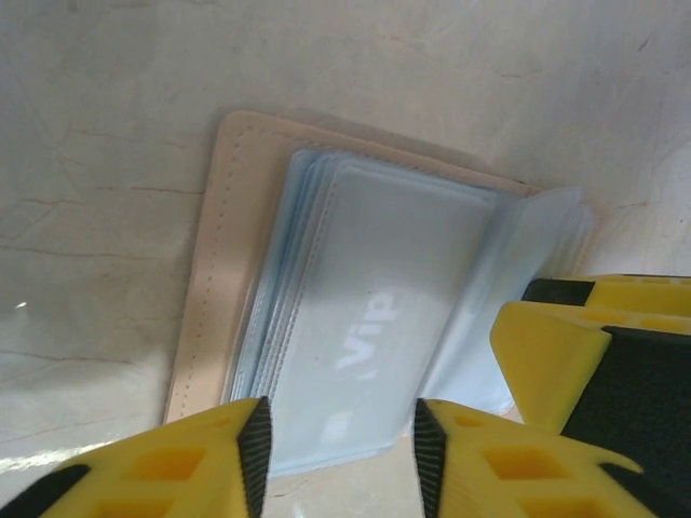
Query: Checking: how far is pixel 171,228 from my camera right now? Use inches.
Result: 3.5 inches
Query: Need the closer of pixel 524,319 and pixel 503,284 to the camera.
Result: Pixel 524,319
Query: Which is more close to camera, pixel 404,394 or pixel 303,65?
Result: Pixel 303,65
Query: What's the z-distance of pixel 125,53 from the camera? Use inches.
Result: 2.8 inches
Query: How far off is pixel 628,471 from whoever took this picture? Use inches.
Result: 2.4 inches
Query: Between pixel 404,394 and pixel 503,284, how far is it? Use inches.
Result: 2.0 inches
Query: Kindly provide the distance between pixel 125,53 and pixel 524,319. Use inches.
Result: 4.5 inches
